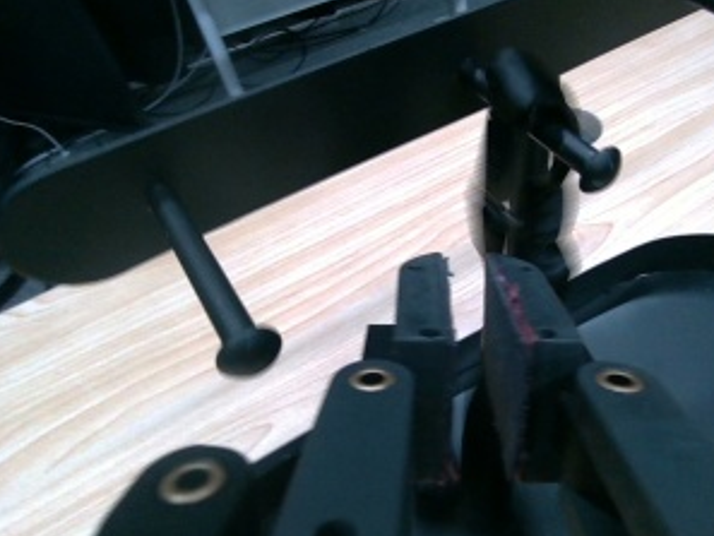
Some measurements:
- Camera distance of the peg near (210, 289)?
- 78 mm
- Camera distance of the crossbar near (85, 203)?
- 91 mm
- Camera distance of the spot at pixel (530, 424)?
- 76 mm
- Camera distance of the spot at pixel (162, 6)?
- 1561 mm
